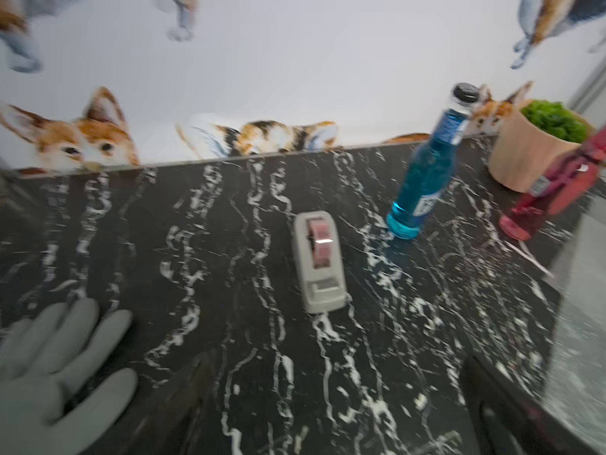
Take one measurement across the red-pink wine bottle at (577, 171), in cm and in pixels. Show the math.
Physical size ≈ 5.3 cm
Edges: (563, 154), (590, 186)
Size in pixels = √((590 - 563)² + (186 - 154)²) = 42 px
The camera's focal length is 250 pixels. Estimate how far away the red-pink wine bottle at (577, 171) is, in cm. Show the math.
Depth = focal length · physical size / size in pixels = 250 · 5.3 / 42 = 31.5 cm
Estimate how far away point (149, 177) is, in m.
0.409
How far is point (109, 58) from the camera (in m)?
0.337
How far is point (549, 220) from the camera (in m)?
0.474
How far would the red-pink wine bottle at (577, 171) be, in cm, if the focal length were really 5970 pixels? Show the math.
Depth = focal length · physical size / size in pixels = 5970 · 5.3 / 42 = 753.4 cm
